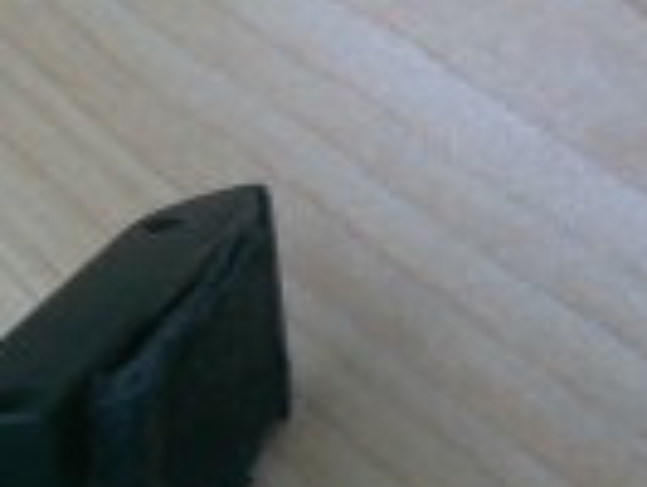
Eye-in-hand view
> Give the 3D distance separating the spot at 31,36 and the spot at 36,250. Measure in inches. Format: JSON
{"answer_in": 1.1}
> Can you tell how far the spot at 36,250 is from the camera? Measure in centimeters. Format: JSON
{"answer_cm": 12.0}
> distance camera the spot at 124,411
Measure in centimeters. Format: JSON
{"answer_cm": 6.6}
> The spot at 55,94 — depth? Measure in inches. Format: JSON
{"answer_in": 5.1}
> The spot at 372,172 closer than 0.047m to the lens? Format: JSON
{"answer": false}
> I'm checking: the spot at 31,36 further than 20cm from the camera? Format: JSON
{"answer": false}
